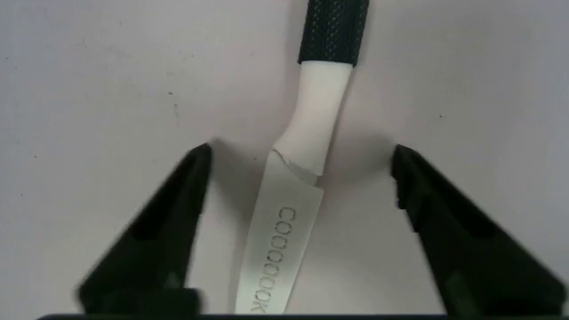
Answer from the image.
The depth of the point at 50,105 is 4.3in.
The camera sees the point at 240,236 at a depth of 5.0in.
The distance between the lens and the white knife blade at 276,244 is 4.9in.
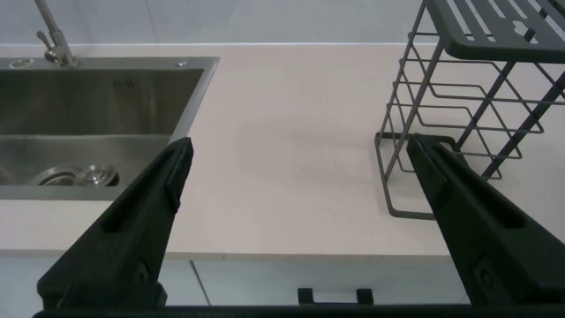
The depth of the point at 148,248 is 3.4in.
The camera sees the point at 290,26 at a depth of 27.5in.
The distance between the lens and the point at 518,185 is 14.7in.
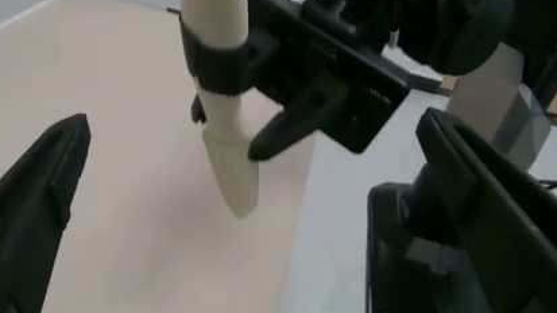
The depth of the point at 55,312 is 14.9in.
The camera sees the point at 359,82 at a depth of 10.1in.
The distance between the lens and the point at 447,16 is 11.4in.
